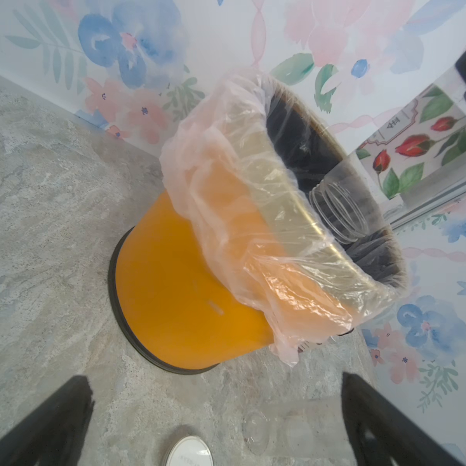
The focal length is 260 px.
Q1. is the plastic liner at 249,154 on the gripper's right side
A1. Yep.

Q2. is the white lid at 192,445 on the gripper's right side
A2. Nope.

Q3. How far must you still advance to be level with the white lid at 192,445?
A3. 104 millimetres.

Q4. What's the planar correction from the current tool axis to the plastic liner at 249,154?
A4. Right by 20 millimetres, up by 58 millimetres.

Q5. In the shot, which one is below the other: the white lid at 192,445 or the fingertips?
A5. The white lid at 192,445.

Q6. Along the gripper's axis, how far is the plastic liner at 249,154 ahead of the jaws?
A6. 105 millimetres.

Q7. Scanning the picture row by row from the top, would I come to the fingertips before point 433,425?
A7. Yep.

